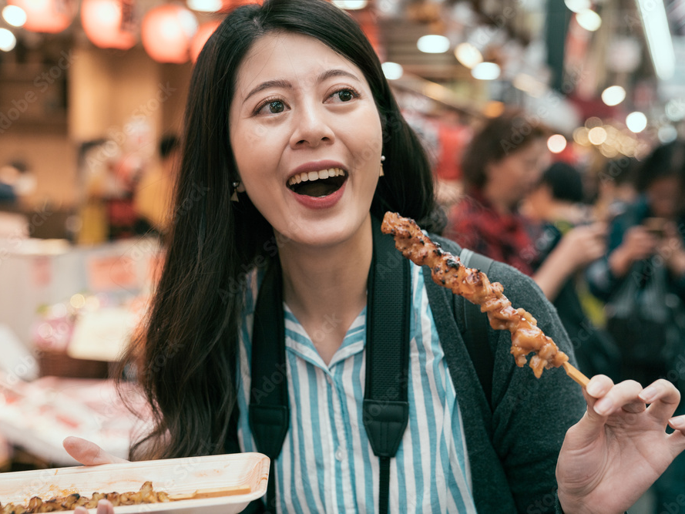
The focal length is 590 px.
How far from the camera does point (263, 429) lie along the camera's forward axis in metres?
1.85

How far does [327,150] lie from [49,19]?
5.33 meters

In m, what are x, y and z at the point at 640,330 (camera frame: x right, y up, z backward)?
(1.97, -0.49, -3.96)

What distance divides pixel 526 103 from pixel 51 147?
39.5 feet

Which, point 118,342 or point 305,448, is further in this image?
point 118,342

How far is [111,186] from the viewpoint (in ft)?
24.1

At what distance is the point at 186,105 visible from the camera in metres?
2.00

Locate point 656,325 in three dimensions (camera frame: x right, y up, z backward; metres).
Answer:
(2.06, -0.45, -3.94)

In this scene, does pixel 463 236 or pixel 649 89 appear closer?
pixel 463 236

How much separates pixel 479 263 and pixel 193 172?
0.96m

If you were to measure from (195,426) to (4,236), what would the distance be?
6.47m

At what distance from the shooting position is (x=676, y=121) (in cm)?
2367

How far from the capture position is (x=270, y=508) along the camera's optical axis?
186 cm

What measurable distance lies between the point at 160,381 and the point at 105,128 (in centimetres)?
991

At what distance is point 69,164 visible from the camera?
12.7 m

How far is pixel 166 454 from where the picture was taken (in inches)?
73.0

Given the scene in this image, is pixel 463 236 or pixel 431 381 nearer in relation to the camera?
pixel 431 381

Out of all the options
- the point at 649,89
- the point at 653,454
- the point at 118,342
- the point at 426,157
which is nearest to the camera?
the point at 653,454

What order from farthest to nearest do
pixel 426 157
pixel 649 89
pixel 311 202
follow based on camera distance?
1. pixel 649 89
2. pixel 426 157
3. pixel 311 202

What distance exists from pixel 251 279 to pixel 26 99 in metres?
12.3

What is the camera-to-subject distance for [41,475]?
1.53 metres

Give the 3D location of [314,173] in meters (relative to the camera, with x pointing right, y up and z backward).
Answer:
(-0.08, 0.24, -1.68)

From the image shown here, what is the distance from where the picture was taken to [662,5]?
16.6 m
